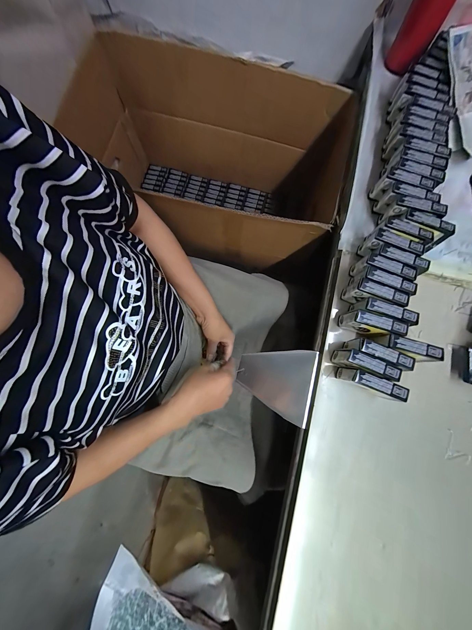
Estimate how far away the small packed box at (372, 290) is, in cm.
34.3
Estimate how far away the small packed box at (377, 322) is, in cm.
33.5
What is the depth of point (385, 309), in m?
0.33
